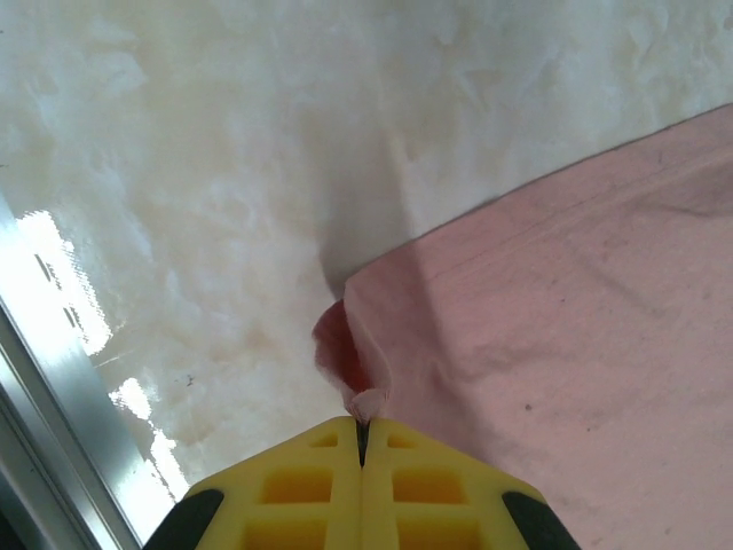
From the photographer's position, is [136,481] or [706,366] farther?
[706,366]

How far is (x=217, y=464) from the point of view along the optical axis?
19.7 cm

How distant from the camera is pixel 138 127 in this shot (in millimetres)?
162

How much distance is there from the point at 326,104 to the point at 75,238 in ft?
0.35

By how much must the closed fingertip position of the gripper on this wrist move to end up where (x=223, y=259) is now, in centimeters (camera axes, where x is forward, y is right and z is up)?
(8.6, -5.5, 4.2)

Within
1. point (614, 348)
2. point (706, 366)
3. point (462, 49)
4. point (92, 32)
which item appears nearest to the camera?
point (92, 32)

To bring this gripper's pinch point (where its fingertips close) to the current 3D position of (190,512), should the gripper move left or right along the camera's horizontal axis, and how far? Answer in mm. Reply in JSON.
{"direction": "left", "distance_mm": 23}

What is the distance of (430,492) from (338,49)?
16.1cm

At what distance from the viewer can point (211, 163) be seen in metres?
0.17

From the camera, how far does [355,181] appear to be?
18.7 cm

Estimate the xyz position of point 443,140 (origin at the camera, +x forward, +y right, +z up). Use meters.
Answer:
(0.194, 0.037, 0.060)

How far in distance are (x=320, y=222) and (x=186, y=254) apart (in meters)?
0.05

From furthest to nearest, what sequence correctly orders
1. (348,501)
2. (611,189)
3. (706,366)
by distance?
(706,366), (611,189), (348,501)

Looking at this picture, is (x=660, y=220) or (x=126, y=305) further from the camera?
(x=660, y=220)

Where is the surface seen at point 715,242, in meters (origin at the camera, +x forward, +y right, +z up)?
(0.247, 0.198, 0.020)

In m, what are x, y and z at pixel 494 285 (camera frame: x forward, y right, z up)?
(0.214, 0.064, -0.003)

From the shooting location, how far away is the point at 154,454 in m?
0.19

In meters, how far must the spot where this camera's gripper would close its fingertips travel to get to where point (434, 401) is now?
0.13

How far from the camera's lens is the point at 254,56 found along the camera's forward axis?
0.17 meters

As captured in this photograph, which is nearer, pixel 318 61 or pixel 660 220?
pixel 318 61

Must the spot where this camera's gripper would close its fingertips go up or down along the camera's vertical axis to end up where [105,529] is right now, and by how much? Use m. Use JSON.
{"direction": "down", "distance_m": 0.074}

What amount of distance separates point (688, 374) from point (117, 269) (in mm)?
307

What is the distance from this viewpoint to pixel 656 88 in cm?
21.7

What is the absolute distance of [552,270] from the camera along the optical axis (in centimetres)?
22.2

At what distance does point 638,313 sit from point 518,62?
148 mm

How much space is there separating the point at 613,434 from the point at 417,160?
0.20 metres

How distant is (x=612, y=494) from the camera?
0.27 meters
